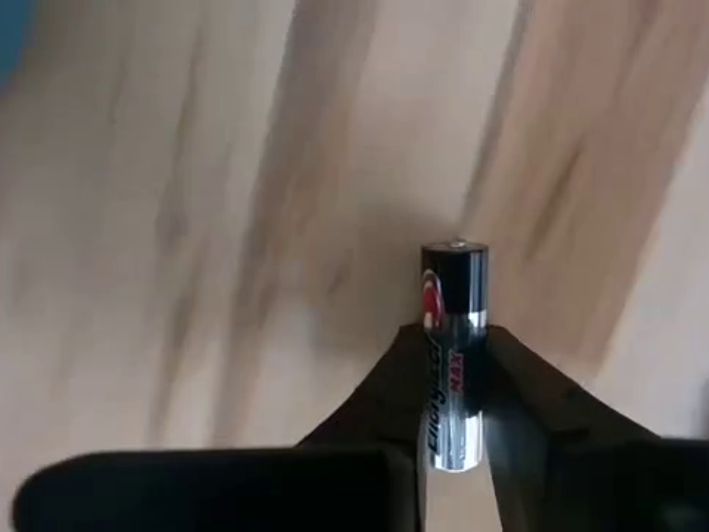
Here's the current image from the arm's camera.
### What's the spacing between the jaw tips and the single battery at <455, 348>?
1.7 centimetres

